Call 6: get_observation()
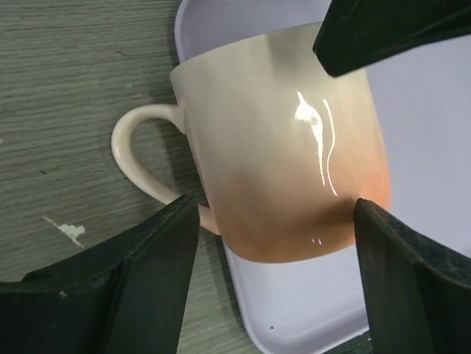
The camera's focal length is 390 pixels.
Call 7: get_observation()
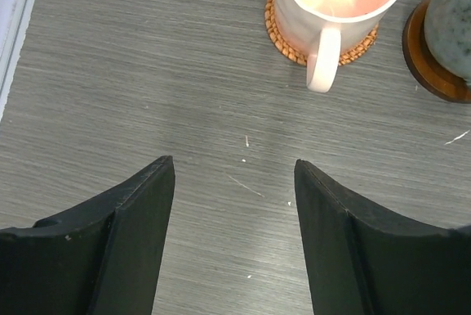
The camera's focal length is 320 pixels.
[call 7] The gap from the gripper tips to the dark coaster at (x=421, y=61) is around 22.3 centimetres.
